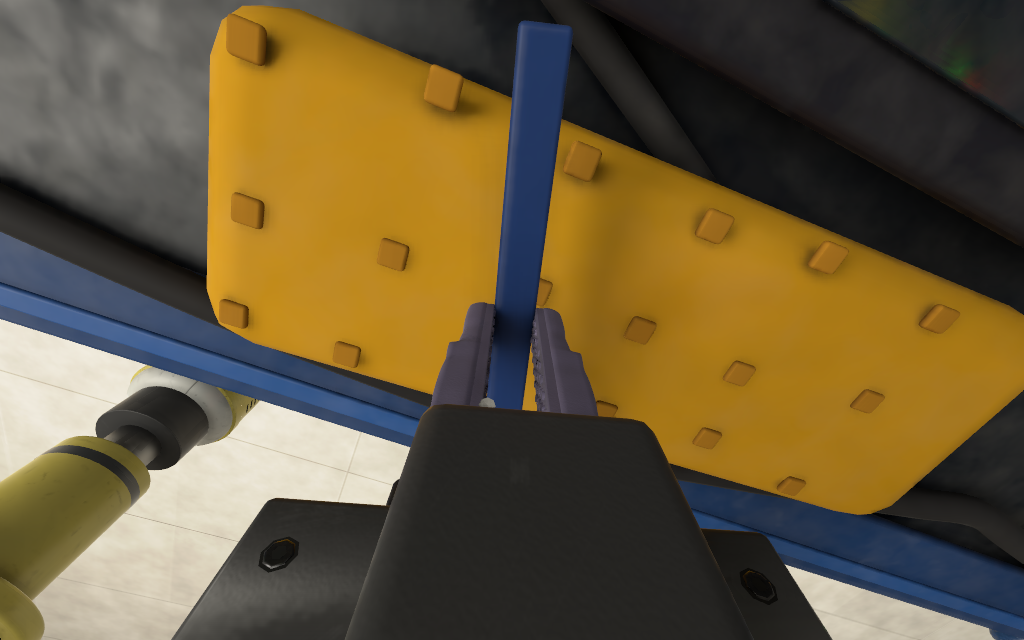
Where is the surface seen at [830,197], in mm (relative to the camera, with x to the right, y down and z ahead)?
(226, -87, 266)

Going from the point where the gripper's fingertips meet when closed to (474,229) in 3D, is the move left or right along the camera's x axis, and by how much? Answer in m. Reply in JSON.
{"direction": "left", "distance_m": 0.021}

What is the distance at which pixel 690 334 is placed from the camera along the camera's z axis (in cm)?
23.0

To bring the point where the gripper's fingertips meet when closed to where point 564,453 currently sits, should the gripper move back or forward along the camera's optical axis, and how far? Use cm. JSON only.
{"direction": "back", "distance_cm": 12.5}

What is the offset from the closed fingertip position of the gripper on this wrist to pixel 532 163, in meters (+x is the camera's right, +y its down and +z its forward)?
(0.007, -0.058, -0.032)

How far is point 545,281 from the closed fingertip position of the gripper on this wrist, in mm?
54

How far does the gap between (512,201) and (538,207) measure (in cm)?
1.0

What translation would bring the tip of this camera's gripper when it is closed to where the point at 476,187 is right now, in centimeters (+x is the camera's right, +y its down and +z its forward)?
(-1.9, -7.0, 2.5)

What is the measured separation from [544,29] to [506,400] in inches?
5.76

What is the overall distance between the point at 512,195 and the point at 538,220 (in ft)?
0.04

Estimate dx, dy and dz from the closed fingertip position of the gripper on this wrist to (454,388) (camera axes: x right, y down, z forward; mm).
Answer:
(-17, 18, -64)

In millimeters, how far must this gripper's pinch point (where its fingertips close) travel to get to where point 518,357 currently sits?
16

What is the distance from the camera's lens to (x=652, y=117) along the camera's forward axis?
22.7cm

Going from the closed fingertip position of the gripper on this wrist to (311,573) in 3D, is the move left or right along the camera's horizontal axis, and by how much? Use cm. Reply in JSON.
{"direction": "left", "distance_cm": 2.7}

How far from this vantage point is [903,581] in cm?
42.7

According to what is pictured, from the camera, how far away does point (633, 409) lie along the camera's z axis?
0.26m

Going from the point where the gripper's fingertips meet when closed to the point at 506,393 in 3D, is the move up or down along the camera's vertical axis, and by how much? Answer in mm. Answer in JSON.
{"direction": "down", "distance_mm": 34}

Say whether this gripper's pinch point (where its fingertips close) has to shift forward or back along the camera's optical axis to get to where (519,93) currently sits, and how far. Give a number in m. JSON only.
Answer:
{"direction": "back", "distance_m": 0.041}

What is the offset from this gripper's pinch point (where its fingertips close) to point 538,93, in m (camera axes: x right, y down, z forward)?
(0.008, -0.078, -0.041)

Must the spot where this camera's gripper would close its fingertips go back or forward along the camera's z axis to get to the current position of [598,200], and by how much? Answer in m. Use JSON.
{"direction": "forward", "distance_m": 0.029}
